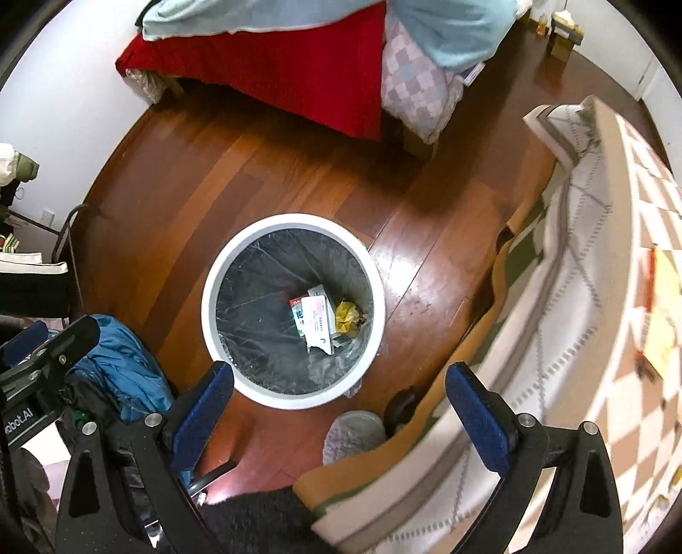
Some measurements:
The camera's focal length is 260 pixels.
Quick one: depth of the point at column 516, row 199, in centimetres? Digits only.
55.3

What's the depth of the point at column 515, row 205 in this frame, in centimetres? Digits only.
55.1

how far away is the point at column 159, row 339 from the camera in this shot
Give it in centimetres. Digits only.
65.8

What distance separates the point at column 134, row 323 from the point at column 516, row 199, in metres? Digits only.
1.233

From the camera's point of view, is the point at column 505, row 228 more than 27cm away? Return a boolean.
true

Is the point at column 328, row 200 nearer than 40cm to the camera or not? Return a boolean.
false

